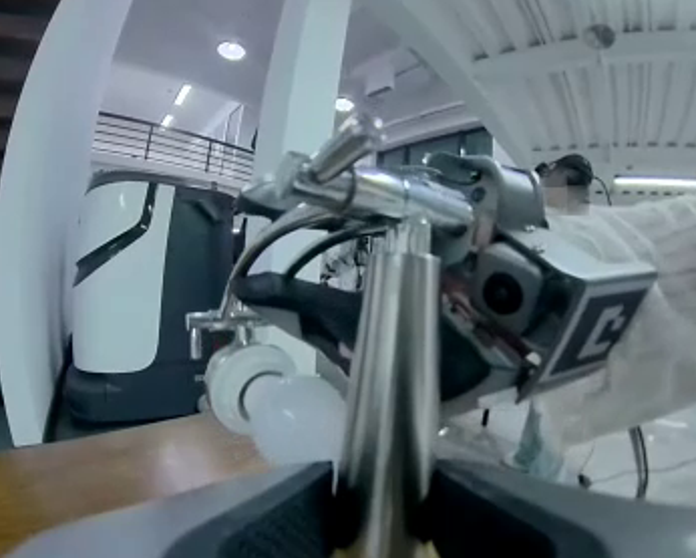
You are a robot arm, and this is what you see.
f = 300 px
(1) How far do you reckon the surface at [206, 123] is from the surface at [401, 327]?
A) 7.24 metres
B) 3.47 metres
Solution: A) 7.24 metres
(2) How far do you reckon the surface at [141, 283] is from the surface at [397, 117]?
A) 11.55 metres
B) 6.14 metres
Solution: B) 6.14 metres
(3) How far do you reckon the surface at [214, 166] is from the surface at [212, 67]?
A) 1.76 metres
B) 0.38 metres
C) 0.18 metres
D) 0.82 metres
Solution: A) 1.76 metres
(4) What's the distance to the surface at [214, 166] from the camera position?
A) 5.47 metres
B) 2.73 metres
C) 1.36 metres
D) 0.68 metres
Solution: A) 5.47 metres
